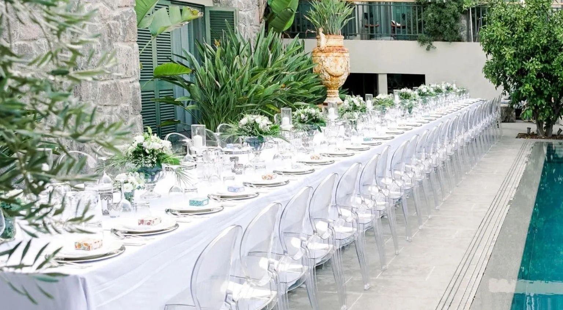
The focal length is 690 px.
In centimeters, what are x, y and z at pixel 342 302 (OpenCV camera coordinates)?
(39, 93, 435)

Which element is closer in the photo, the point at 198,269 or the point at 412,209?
the point at 198,269

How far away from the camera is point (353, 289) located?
4.82 metres

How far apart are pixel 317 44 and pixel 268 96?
3.49 meters

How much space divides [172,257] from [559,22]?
35.2 feet

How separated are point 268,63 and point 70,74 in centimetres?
949

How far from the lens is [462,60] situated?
629 inches

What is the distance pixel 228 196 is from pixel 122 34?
4.02 meters

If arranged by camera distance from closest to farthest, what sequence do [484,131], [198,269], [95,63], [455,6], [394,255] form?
[198,269], [394,255], [95,63], [484,131], [455,6]

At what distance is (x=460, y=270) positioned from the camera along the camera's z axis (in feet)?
17.0

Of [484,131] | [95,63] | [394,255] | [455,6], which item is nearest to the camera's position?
[394,255]

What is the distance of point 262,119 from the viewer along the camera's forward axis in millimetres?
5215

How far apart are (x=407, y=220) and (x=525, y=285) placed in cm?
134

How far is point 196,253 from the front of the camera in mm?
3299

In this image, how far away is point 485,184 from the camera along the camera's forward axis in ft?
28.5

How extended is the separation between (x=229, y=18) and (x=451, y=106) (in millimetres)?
3813

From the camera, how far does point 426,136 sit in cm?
718

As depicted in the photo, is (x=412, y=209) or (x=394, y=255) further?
(x=412, y=209)

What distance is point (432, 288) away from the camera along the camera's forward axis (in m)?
4.79

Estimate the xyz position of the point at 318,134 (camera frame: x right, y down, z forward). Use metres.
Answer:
(0.35, -0.19, 6.58)

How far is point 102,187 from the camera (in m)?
3.52

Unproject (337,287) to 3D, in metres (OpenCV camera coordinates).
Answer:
(0.37, 0.87, 4.53)

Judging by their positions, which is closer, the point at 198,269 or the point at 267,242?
the point at 198,269
